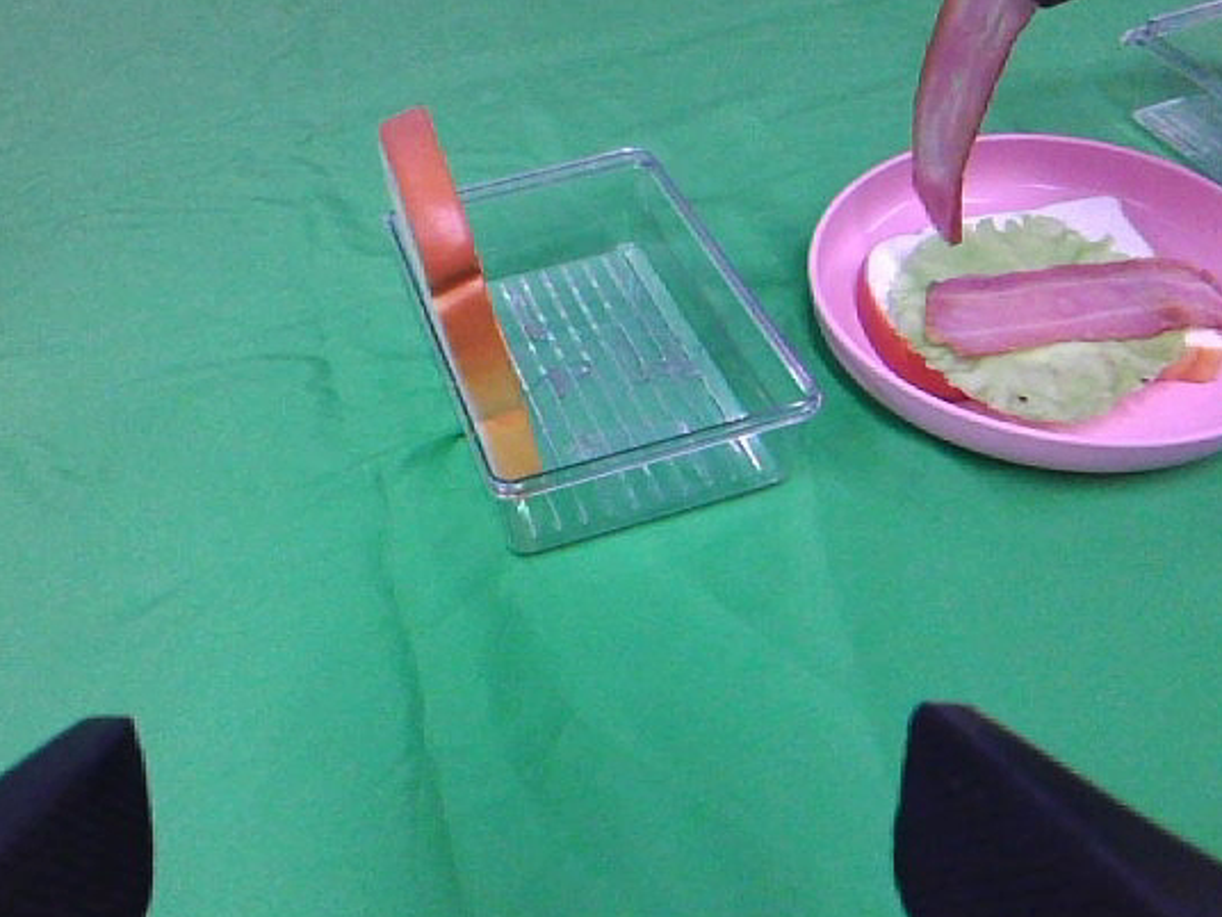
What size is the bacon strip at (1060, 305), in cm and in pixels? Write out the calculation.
Real span ~ 12.8 cm
Edge pixels: (927, 319), (1219, 290)
Span in the image = sqrt((1219 - 927)**2 + (319 - 290)**2) = 293 px
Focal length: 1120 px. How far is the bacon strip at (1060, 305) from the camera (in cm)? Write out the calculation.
Depth = focal length * real span / span in the image = 1120 * 12.8 / 293 = 48.9 cm
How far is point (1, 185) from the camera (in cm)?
65.2
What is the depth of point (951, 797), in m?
0.11
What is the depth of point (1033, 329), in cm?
46.8
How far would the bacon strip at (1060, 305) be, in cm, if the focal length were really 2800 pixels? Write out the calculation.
Depth = focal length * real span / span in the image = 2800 * 12.8 / 293 = 122.3 cm
